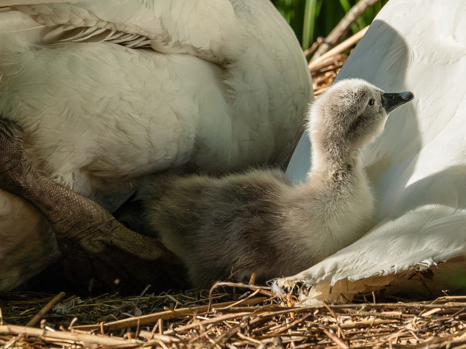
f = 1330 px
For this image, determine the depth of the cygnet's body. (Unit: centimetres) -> 89.5 centimetres.
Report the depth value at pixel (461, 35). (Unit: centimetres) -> 88.9 centimetres.
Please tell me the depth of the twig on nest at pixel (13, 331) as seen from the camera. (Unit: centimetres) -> 78.2 centimetres.
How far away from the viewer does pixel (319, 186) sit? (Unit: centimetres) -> 89.5 centimetres.
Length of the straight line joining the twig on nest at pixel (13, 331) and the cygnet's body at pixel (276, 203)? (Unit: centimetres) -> 21.2 centimetres.
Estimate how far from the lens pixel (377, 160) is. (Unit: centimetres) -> 90.7 centimetres.
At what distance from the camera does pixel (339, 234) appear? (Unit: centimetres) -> 87.9 centimetres.
